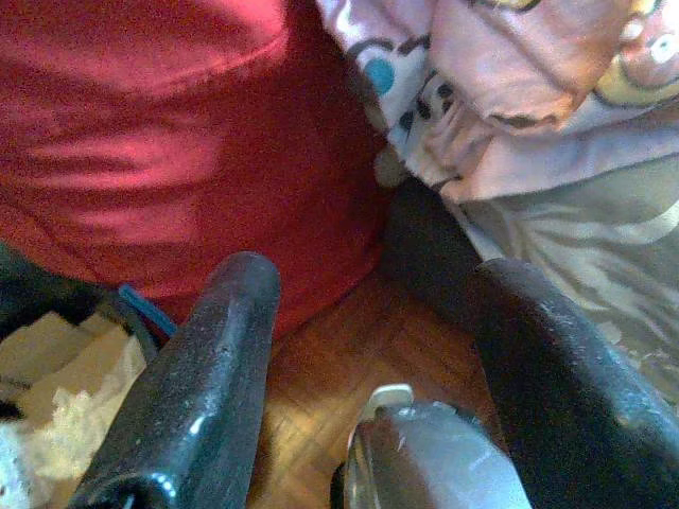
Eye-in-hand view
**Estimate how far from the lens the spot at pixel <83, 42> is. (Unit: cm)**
21.9 cm

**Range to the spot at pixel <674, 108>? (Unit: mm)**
251 mm

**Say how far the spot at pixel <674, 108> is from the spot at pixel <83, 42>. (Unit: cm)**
33.4 cm

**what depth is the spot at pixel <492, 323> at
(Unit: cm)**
9.1 cm

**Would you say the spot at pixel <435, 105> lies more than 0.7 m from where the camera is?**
No

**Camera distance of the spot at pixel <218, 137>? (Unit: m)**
0.337 m

